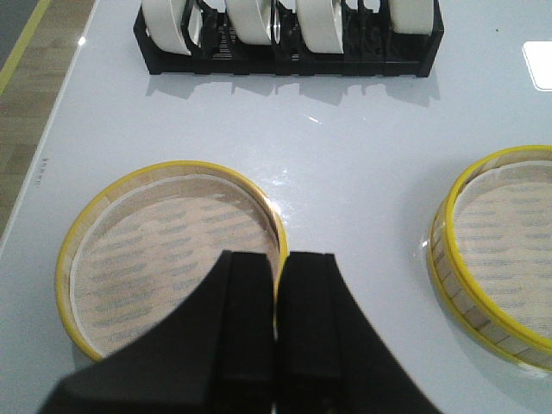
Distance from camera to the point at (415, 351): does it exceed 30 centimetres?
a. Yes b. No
a
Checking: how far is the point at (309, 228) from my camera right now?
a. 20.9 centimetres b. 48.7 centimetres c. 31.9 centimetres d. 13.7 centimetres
b
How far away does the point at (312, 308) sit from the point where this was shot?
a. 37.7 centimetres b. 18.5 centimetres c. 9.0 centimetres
c
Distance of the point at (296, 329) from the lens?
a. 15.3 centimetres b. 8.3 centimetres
b
